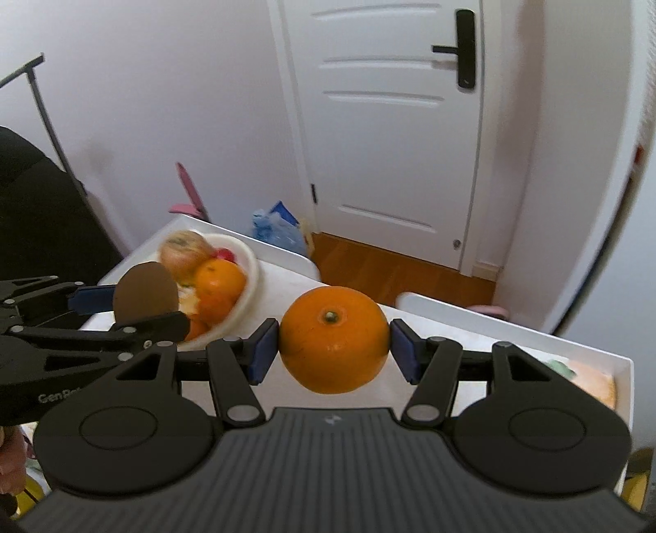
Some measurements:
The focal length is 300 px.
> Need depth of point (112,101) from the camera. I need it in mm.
620 mm
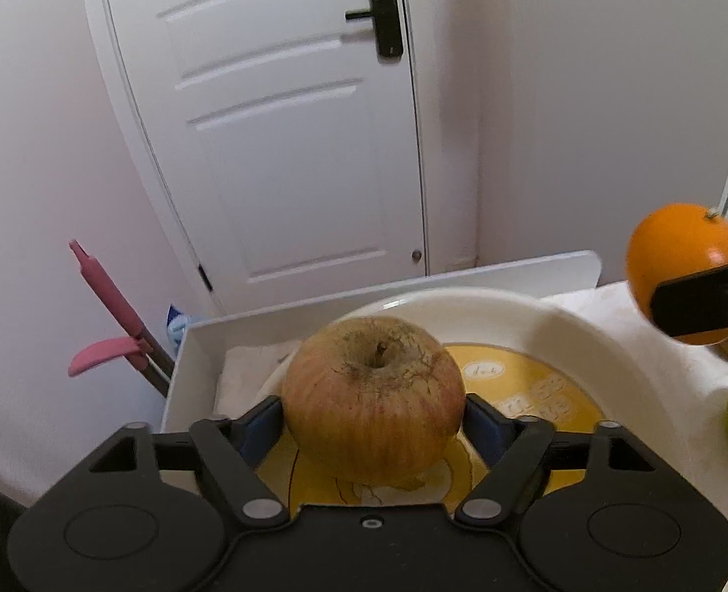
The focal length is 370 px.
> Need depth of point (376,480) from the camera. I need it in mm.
120 mm
